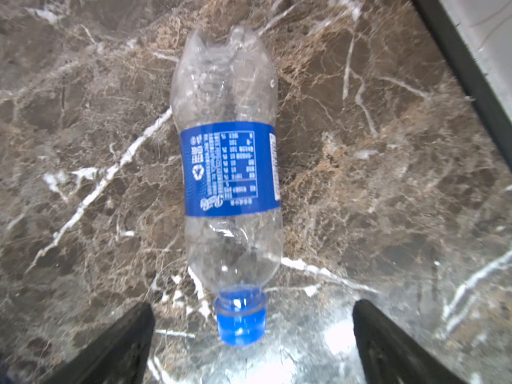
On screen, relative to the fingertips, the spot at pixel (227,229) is higher.
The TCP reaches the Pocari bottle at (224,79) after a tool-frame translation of 1 centimeter left, 9 centimeters up and 6 centimeters forward.
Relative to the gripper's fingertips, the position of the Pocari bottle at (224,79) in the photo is higher.
